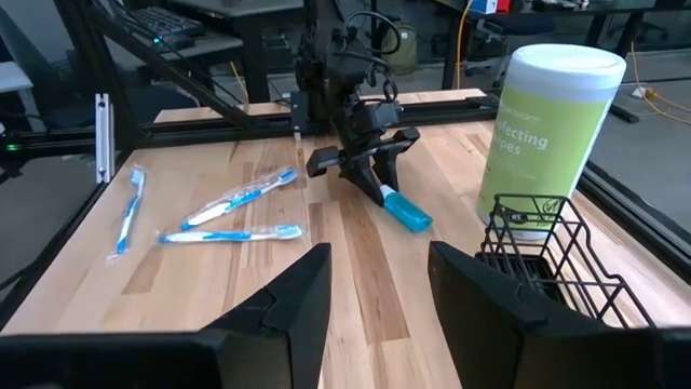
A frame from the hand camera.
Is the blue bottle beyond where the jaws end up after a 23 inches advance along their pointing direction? No.
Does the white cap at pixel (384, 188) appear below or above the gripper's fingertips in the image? The white cap at pixel (384, 188) appears above the gripper's fingertips in the image.
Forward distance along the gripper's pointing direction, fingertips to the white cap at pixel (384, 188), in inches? Roughly 15 inches.
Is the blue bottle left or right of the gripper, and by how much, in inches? Right by 2 inches.
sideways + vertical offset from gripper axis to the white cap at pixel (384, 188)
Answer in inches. Right by 1 inch, down by 4 inches.
